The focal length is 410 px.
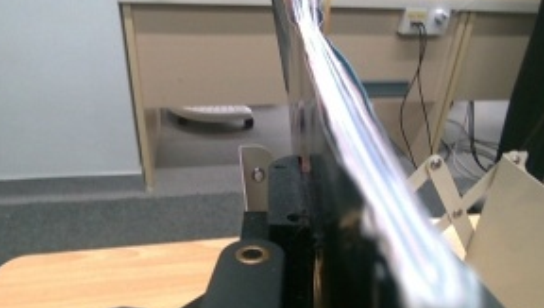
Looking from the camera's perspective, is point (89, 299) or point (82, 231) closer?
point (89, 299)

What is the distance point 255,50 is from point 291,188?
138.8 centimetres

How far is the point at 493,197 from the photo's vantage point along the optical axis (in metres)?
0.324

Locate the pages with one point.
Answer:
(359, 129)

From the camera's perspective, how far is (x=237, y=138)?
2008 mm

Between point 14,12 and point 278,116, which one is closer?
point 14,12

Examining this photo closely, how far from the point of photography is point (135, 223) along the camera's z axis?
1422mm

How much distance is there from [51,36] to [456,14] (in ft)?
4.501

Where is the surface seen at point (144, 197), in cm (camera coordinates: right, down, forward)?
(-48.8, 16.7, 156.2)

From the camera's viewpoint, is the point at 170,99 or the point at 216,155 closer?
the point at 170,99

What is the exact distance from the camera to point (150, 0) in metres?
1.277

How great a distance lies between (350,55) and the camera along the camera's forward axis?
1501 mm

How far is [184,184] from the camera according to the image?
64.89 inches

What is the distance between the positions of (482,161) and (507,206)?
172.6 centimetres

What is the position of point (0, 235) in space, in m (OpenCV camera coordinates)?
(-0.903, 0.271, 1.347)

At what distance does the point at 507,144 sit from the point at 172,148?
137.3cm

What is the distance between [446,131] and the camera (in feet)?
6.453

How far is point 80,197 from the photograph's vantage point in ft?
5.073
